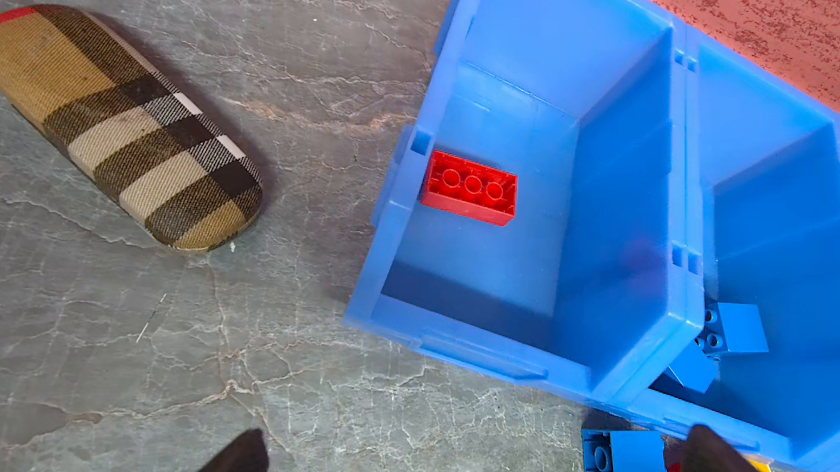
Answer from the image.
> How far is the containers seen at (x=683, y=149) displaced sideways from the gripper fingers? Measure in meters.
Measured left/right from the fingertips, the containers seen at (x=683, y=149) sits 0.125 m to the right.
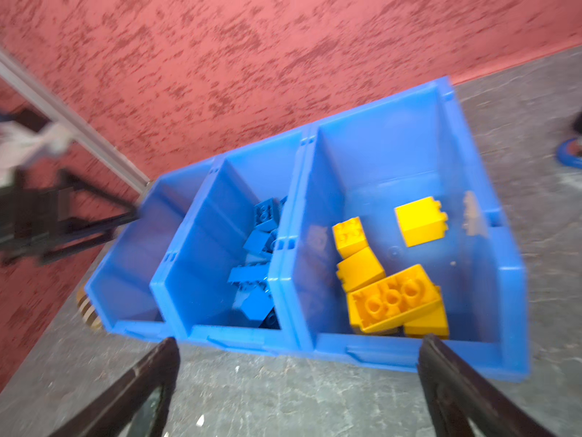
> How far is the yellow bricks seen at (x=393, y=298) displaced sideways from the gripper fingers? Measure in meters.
Measured left/right from the fingertips, the yellow bricks seen at (x=393, y=298) sits 0.080 m to the right.
